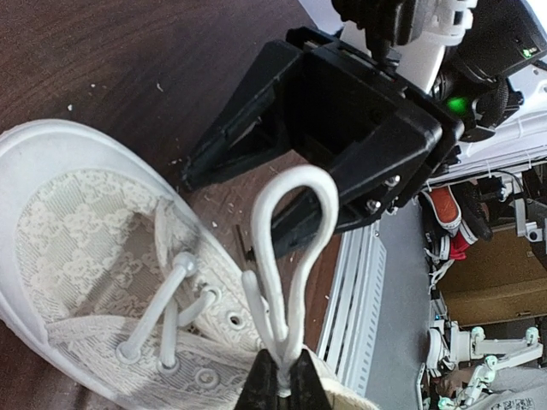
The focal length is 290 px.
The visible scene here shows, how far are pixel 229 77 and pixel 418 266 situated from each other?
57.4 centimetres

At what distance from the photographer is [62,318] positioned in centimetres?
7.4

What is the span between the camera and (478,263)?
84.05 inches

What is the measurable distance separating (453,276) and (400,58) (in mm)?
2747

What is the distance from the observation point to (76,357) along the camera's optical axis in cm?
7.0

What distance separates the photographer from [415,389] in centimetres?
47.1

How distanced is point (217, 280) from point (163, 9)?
8.69 inches

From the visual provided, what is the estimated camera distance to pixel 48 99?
117 millimetres

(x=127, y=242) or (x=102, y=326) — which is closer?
(x=102, y=326)

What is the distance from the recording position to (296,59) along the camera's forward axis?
0.393 ft

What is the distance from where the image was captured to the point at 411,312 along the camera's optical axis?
1.645ft

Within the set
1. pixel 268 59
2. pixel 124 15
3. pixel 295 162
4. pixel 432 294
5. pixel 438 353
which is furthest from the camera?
pixel 432 294

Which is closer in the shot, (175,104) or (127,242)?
(127,242)

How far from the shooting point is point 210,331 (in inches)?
3.78

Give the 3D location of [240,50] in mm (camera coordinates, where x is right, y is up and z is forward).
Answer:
(-33, 154, 259)

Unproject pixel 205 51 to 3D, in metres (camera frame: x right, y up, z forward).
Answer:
(-0.059, 0.132, 0.221)

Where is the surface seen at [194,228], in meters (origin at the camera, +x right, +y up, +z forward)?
(-0.030, -0.009, 0.107)

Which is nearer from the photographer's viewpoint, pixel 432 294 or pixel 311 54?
pixel 311 54

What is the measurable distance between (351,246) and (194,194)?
0.746 ft

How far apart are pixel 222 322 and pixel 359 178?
0.234 ft

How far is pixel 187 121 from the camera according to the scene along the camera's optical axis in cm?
19.3

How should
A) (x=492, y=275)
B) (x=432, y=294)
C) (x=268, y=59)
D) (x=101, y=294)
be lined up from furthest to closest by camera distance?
(x=492, y=275)
(x=432, y=294)
(x=268, y=59)
(x=101, y=294)

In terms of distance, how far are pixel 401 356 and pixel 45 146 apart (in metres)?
0.538
